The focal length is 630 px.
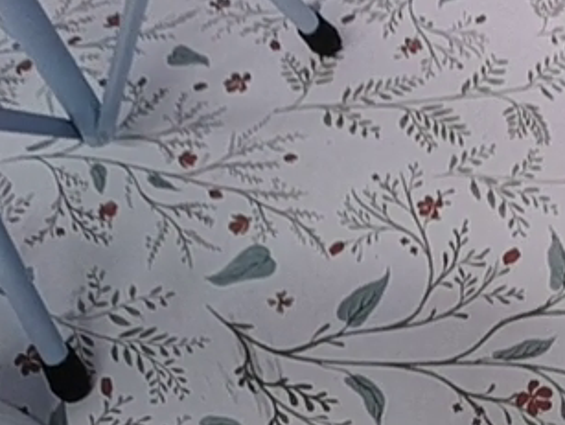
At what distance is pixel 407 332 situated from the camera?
0.902ft

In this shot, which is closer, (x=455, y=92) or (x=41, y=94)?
(x=455, y=92)

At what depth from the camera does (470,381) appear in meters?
0.258

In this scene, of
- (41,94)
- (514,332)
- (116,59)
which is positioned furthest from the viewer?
(41,94)

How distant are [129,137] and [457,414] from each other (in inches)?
9.48

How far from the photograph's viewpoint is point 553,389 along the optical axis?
24.9 cm

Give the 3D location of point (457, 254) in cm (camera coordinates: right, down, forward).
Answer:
(8.3, 2.0, 29.1)

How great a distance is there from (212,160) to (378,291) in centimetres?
12.0

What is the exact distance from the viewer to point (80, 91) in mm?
307

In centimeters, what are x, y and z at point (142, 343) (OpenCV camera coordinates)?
(-6.7, 6.3, 29.4)

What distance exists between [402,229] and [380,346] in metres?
0.061

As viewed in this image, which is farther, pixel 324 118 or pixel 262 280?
pixel 324 118

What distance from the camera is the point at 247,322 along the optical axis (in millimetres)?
291

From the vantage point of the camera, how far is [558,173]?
30.4cm

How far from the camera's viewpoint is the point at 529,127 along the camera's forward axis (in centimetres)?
32.2

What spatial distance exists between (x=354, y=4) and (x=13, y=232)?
25.7 cm

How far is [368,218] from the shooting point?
31.0cm

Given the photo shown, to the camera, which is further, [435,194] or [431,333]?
[435,194]

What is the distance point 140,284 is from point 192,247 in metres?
0.032

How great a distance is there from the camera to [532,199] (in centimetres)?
29.9

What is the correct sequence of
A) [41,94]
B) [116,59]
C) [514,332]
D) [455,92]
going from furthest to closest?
[41,94] > [455,92] > [116,59] > [514,332]

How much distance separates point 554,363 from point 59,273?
0.253m

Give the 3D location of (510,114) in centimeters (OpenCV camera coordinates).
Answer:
(12.6, -5.3, 32.8)
